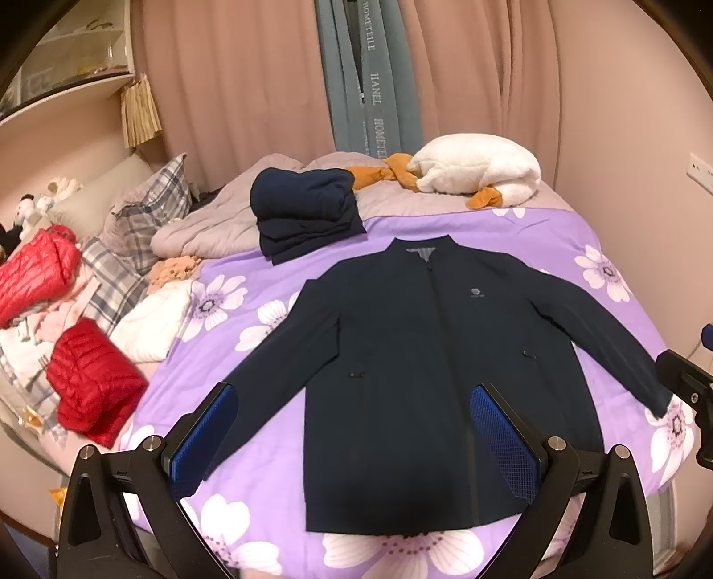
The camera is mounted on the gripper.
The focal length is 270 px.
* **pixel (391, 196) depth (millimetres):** 840
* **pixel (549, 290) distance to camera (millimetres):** 498
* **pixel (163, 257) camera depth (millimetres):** 828
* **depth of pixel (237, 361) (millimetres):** 515
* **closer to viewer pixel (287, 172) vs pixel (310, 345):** pixel (310, 345)
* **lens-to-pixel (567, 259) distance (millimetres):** 603
